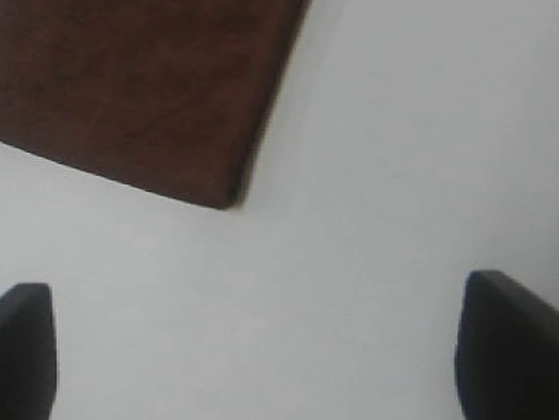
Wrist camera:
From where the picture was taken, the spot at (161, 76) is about 340 mm away.
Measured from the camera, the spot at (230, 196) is 335 mm away.
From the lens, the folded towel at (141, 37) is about 345 mm away.
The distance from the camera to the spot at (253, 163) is 339 mm.
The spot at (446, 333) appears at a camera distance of 311 mm.
